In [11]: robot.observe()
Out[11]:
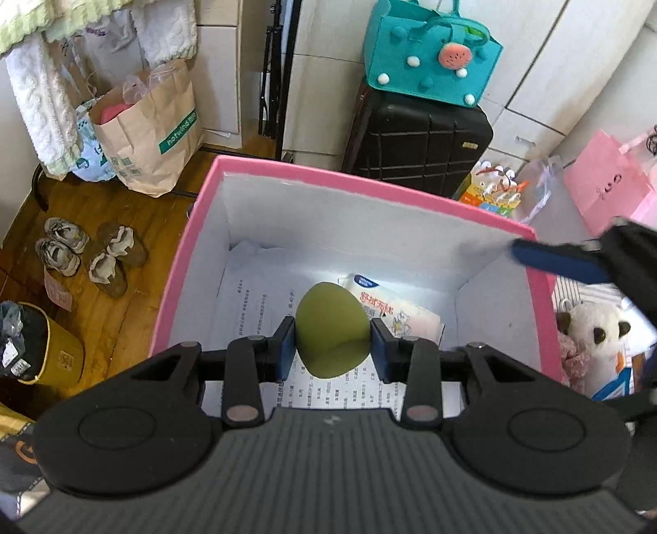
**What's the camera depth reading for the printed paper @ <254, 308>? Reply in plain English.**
Roughly 22.2 cm from the viewpoint.

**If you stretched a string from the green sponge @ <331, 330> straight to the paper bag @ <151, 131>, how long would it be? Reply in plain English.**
79.7 cm

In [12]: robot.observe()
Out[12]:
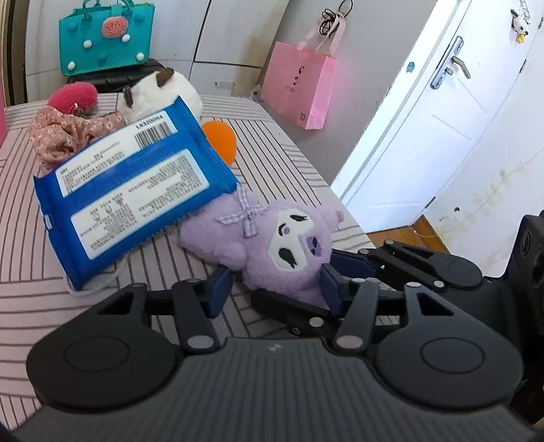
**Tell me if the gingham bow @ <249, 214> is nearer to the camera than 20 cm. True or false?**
True

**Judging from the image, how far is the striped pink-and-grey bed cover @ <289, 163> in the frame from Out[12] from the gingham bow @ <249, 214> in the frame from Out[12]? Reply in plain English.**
It comes to 15.1 cm.

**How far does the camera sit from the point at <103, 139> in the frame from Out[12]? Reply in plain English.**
The depth is 13.6 cm.

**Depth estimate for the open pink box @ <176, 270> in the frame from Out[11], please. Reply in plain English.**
Maybe 11.9 cm.

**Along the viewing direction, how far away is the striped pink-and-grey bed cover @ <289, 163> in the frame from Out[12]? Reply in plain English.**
The depth is 29.6 cm.

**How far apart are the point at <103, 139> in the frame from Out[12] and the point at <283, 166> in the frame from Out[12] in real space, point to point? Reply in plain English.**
That's roughly 19.6 cm.

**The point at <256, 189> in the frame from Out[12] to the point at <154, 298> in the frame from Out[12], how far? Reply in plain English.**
Approximately 16.7 cm.

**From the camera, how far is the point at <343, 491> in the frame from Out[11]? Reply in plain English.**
Somewhere near 3.8 cm.

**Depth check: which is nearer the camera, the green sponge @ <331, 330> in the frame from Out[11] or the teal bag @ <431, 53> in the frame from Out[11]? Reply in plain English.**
Pretty sure it's the green sponge.

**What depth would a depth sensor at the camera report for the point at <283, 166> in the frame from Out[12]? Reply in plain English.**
Somewhere near 28.8 cm.

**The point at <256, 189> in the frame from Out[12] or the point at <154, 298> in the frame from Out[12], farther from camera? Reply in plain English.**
Looks like the point at <256, 189> in the frame from Out[12].

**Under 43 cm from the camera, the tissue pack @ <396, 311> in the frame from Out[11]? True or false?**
True

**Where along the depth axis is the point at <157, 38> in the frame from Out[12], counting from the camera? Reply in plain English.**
71.6 cm.

